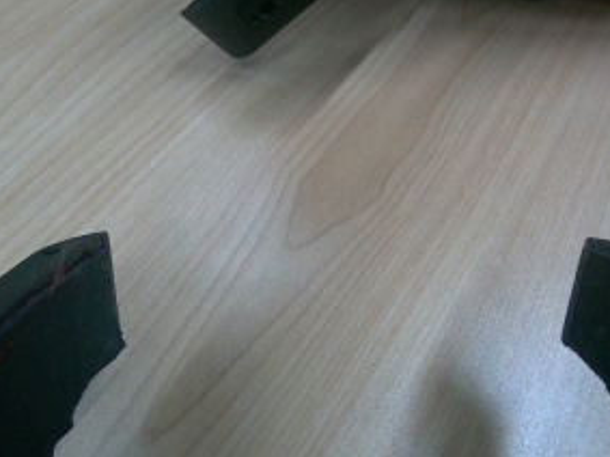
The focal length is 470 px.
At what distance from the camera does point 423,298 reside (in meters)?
0.126

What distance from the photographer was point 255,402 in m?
0.110

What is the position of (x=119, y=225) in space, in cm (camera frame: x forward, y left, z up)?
(13.5, 5.4, 0.1)

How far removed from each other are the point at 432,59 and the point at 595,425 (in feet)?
0.433

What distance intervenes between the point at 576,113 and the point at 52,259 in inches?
6.69

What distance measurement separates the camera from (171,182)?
0.144 metres

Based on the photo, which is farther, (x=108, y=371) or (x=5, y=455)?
(x=108, y=371)

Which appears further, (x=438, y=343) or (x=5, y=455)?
(x=438, y=343)

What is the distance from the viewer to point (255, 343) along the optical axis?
0.118 metres

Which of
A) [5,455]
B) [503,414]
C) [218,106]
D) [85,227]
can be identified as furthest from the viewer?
[218,106]

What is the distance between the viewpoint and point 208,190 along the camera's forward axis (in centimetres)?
14.3

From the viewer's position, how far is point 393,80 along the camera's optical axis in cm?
17.1

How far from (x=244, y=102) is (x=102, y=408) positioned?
0.106 meters

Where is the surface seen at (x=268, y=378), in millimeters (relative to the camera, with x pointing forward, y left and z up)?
(113, 9, -37)

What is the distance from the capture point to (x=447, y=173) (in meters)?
0.149

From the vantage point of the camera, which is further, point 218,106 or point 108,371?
point 218,106

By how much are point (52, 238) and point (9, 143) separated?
0.141 feet

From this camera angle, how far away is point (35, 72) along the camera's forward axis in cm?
16.9

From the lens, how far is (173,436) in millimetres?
105

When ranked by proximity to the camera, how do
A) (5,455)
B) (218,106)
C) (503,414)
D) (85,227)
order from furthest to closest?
(218,106), (85,227), (503,414), (5,455)

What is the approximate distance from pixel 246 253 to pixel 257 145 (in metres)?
0.040

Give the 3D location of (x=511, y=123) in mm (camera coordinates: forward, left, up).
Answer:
(162, -71, 36)

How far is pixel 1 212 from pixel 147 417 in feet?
0.255
